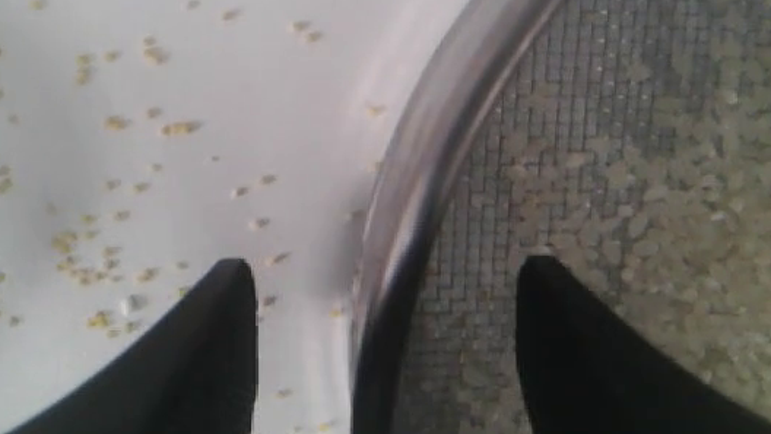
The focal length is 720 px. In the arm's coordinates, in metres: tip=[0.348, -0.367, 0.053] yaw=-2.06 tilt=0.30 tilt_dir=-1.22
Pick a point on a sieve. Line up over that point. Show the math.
Sieve: pixel (568, 88)
Spot straight below the gripper: (367, 274)
Gap right in the picture ≈ 0.037 m
Gap up in the picture ≈ 0.035 m
Picture right, in the arm's axes = (cos(yaw), sin(yaw)) = (cos(-2.06), sin(-2.06)) = (-0.470, -0.883)
Picture up, in the arm's axes = (-sin(yaw), cos(yaw)) = (0.883, -0.470)
Move = gap right * picture right + gap up * picture up = 0.037 * (-0.470, -0.883) + 0.035 * (0.883, -0.470) = (0.014, -0.049) m
New position = tip + move = (0.348, -0.367) + (0.014, -0.049) = (0.362, -0.416) m
Distance to move = sqrt(0.014^2 + (-0.049)^2) = 0.051 m
Lined up already (within 0.02 m)? 0.051 >= 0.02, so no
